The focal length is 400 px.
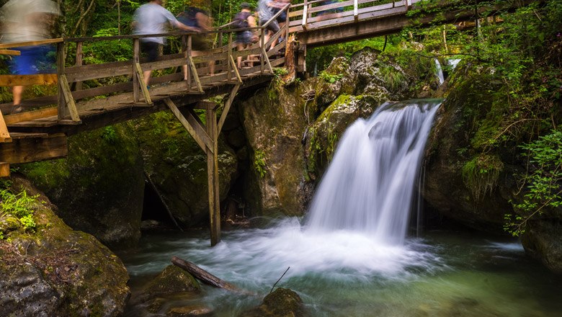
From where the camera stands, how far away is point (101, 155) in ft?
25.6

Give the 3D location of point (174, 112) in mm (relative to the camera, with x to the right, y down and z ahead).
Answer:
(-1857, -794, 6984)

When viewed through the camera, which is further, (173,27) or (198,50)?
(198,50)

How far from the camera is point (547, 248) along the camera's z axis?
18.2 feet

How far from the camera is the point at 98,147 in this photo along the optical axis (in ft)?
25.6

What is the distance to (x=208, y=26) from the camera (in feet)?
29.1

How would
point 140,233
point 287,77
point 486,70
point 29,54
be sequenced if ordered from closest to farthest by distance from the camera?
point 29,54, point 486,70, point 140,233, point 287,77

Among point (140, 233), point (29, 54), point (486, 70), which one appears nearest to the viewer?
point (29, 54)

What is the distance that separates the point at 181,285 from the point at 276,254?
257cm

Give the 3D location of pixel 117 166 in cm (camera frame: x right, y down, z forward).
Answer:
(-322, 16, 790)

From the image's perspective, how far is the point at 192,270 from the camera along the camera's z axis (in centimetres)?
603

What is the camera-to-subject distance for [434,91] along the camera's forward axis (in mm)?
11148

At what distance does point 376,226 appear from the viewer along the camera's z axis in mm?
8055

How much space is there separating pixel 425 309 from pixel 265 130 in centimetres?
603

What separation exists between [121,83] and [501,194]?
20.3 feet

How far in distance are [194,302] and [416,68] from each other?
28.5 feet

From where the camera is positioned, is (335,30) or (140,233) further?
(335,30)

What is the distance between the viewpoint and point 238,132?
10.8m

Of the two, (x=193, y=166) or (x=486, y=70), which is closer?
(x=486, y=70)

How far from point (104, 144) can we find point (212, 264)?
318 centimetres

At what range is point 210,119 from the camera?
26.4ft

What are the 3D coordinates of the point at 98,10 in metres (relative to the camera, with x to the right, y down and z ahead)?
(-6.38, -5.17, 14.06)

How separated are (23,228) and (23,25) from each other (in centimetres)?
283
